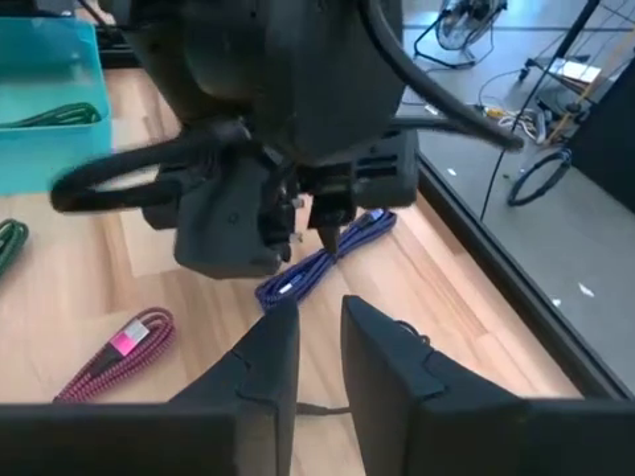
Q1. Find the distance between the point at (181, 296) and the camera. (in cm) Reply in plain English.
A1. Seen from the camera, the point at (181, 296) lies at a depth of 31.3 cm.

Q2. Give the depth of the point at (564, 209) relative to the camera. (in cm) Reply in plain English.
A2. Relative to the camera, the point at (564, 209) sits at a depth of 206.1 cm.

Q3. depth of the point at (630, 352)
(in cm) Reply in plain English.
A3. Looking through the camera, the point at (630, 352) is about 157.2 cm away.

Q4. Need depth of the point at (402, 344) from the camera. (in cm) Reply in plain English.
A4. Relative to the camera, the point at (402, 344) sits at a depth of 7.9 cm.

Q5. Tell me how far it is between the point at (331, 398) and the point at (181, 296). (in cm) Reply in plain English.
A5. From the point at (331, 398) to the point at (181, 296) it is 12.9 cm.

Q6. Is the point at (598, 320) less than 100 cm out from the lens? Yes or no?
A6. No.

